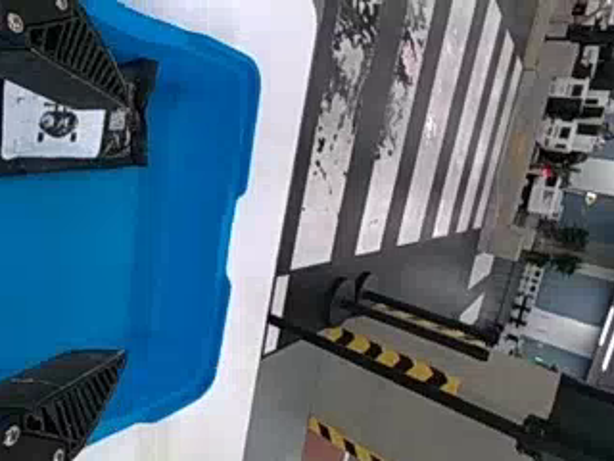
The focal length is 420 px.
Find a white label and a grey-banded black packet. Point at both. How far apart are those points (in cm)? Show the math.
White label: pixel (48, 131), depth ≈ 26.6 cm
Grey-banded black packet: pixel (22, 135), depth ≈ 25.6 cm
Difference in the image plane ≈ 1.2 cm
Depth difference = 26.6 − 25.6 = 1.0 cm
Distance = √(difference in the image plane² + depth difference²) = √(1.2² + 1.0²) = 1.6 cm
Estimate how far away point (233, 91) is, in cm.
36.1
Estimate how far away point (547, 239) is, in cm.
1171.9
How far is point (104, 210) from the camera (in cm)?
35.4
